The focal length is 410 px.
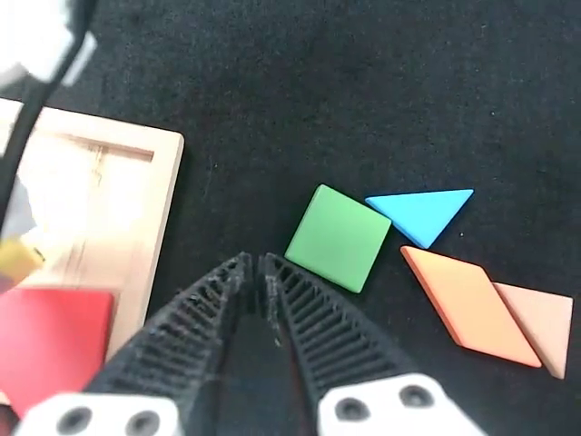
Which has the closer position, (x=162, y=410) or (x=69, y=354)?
(x=162, y=410)

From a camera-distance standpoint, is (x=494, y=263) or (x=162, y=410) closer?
(x=162, y=410)

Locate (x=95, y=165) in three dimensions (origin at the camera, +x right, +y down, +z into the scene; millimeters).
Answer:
(-87, -22, 190)

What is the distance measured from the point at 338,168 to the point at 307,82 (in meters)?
0.048

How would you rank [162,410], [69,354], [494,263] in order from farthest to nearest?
[494,263]
[69,354]
[162,410]

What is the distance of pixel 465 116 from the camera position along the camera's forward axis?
0.211 metres

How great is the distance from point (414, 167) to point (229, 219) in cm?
9.4

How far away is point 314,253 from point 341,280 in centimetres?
1.6

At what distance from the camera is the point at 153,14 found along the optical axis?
0.697 feet

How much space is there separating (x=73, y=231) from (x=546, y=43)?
0.259 meters

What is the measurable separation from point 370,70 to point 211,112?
85 millimetres

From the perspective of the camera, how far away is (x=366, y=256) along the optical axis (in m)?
0.175

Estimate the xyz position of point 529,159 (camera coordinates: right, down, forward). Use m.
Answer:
(0.123, -0.027, 0.208)

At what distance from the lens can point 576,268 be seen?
0.645 feet

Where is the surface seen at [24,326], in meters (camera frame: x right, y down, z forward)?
(-0.105, 0.046, 0.166)

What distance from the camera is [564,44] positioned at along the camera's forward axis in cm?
22.4

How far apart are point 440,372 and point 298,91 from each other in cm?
14.6

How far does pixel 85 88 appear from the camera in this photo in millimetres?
199

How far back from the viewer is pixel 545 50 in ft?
0.730

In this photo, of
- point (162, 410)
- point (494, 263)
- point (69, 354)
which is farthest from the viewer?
point (494, 263)

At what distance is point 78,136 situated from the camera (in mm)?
192

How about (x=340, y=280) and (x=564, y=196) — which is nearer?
(x=340, y=280)

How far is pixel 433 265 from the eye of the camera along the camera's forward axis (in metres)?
0.184
